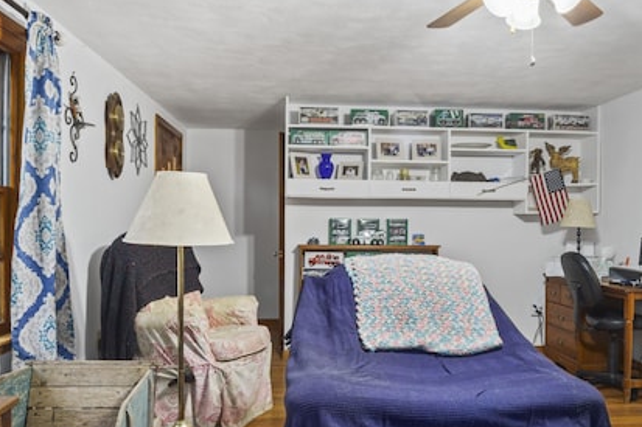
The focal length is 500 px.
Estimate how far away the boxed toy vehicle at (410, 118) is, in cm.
465.2
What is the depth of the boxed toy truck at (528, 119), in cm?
471.9
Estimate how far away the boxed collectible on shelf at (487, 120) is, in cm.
473.0
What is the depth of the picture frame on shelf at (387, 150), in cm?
468.8
